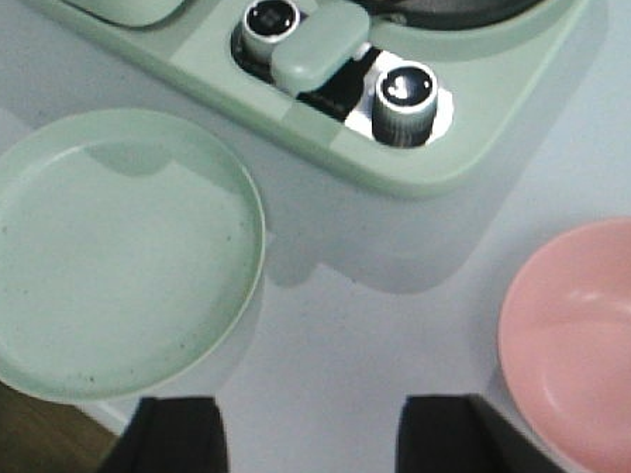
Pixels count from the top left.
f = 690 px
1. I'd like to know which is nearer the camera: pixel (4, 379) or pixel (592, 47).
Pixel (4, 379).
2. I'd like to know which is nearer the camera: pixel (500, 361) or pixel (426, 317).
Pixel (500, 361).
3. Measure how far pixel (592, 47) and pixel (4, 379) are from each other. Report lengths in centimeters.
Around 40.6 centimeters.
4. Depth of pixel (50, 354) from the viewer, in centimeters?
Around 39.0 centimeters.
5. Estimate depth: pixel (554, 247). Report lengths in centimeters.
Around 35.0 centimeters.
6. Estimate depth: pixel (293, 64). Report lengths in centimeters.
Around 34.1 centimeters.
